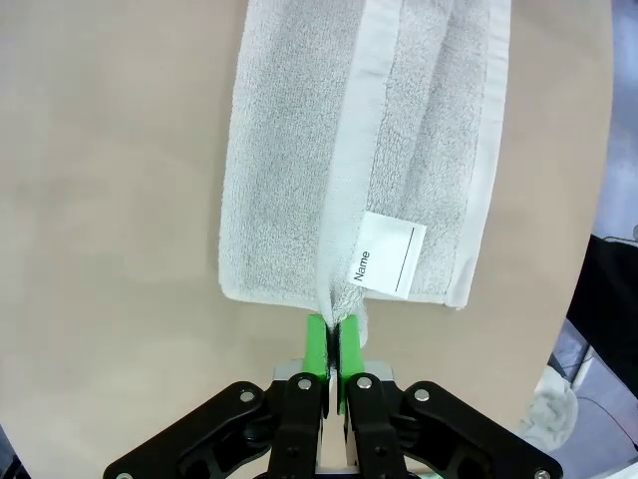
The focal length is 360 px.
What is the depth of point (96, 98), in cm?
19.2
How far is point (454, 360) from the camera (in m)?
0.264
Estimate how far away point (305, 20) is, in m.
0.187
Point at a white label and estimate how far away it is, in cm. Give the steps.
Pixel: (387, 257)
Edges: (376, 291), (396, 218)
Apparent size = √((396 - 376)² + (291 - 218)²) = 76 px
Real size ≈ 4.9 cm
Depth = focal length · real size / apparent size = 360 · 4.9 / 76 = 23.2 cm
